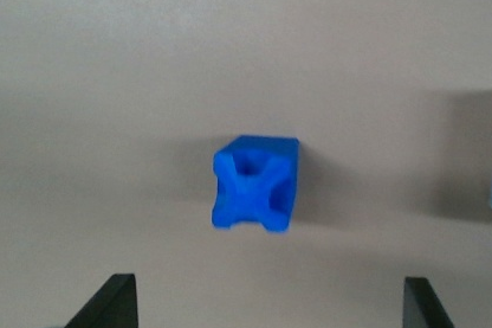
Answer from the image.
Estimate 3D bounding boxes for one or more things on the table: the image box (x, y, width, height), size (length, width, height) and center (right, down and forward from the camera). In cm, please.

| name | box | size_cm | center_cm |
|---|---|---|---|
| blue plastic cube | [212, 135, 87, 97] | [4.7, 4.7, 8.2] | [1.0, 0.7, 30.2] |

